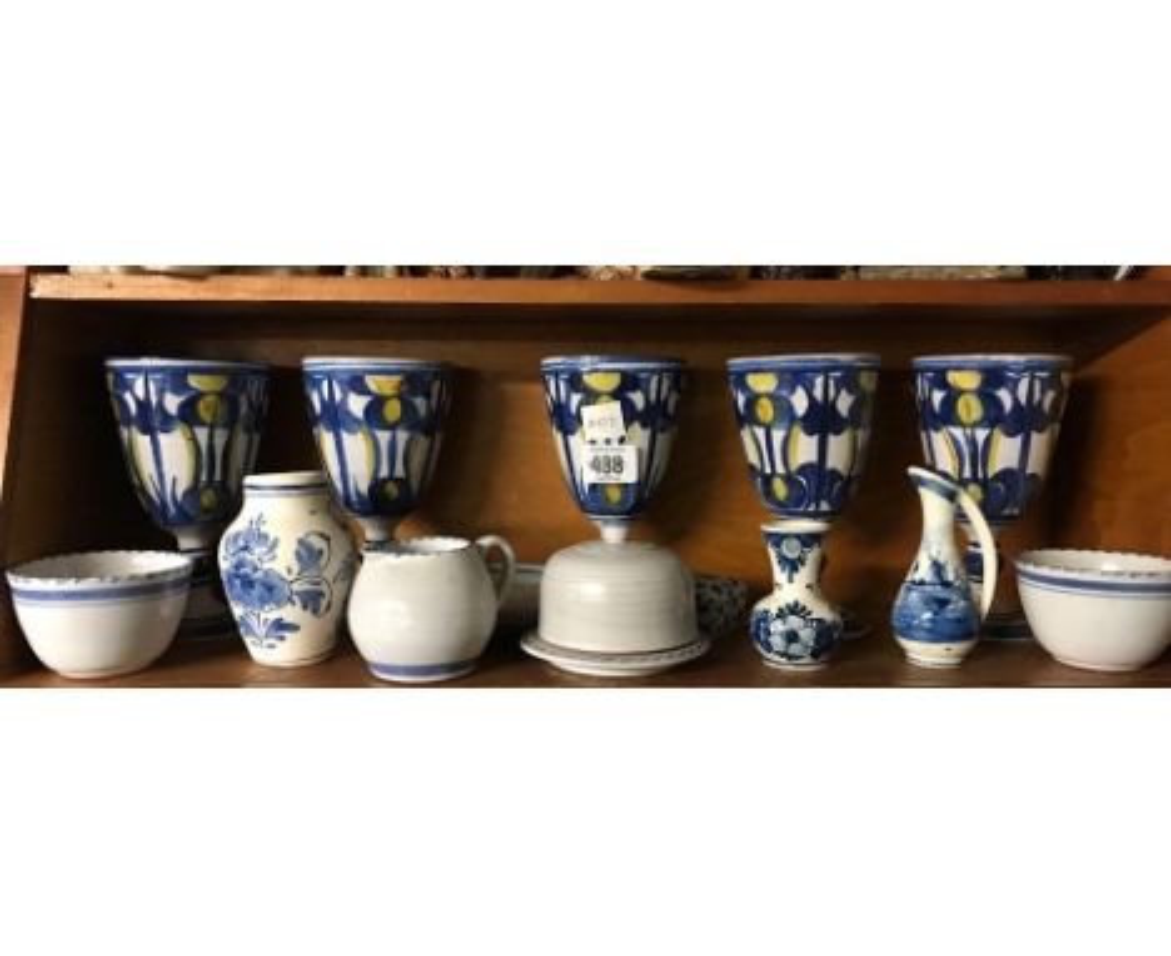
Estimate how far from the lens the white saucer plate at (611,659) is.
1) 107.6 cm 2) 235.4 cm 3) 159.2 cm 4) 72.8 cm
4
What is the true 3D distance from the small delft jug at (944,579) to the white saucer plate at (611,659)?
1) 12.4 cm 2) 19.1 cm 3) 29.4 cm 4) 8.0 cm
2
Confirm or deny: the small delft jug at (944,579) is wider than 3 cm.
1) No 2) Yes
2
Report the depth value at the small delft jug at (944,579).
1) 39.0 cm 2) 140.5 cm 3) 74.0 cm
3
